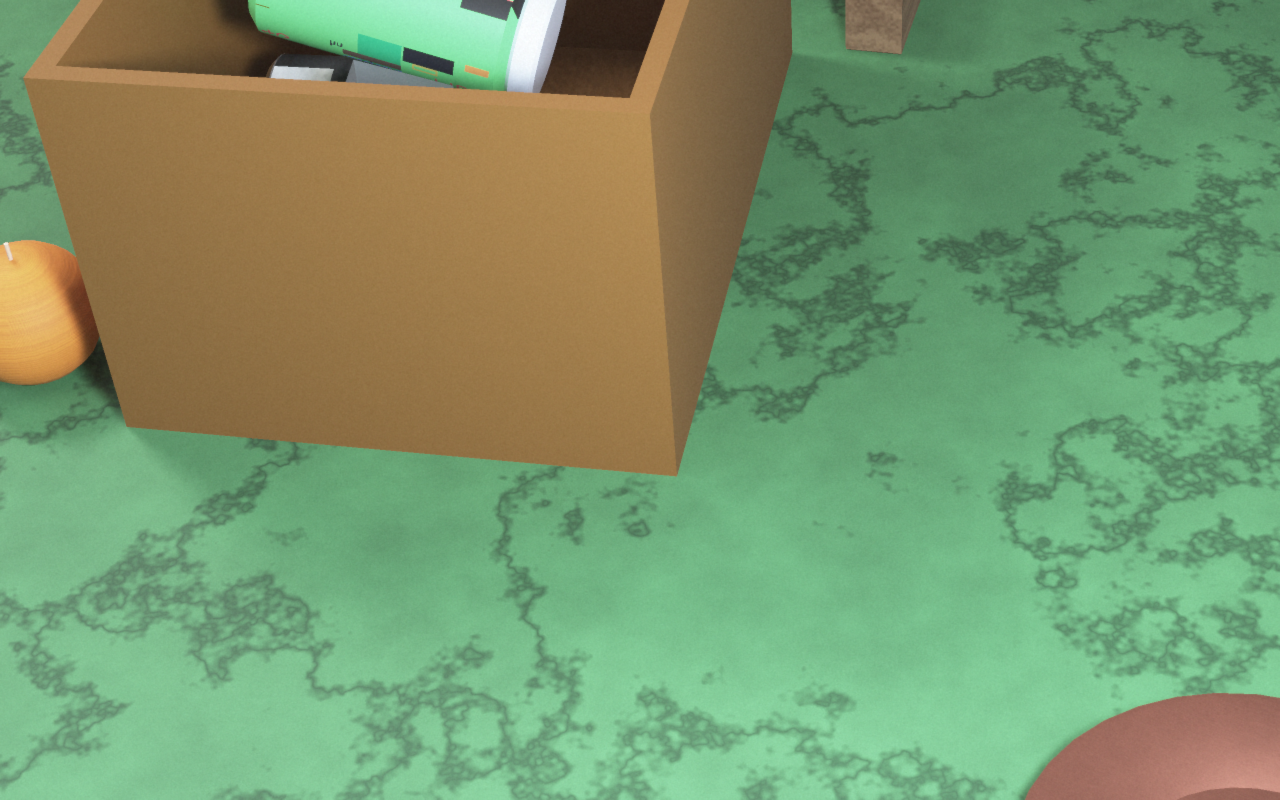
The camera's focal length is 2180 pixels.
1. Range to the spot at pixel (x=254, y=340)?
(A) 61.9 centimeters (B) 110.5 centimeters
(B)
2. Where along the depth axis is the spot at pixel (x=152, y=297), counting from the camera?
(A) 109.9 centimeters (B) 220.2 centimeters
(A)
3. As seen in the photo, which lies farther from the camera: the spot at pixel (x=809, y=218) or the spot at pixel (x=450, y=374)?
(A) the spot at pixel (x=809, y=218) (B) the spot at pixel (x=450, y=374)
(A)
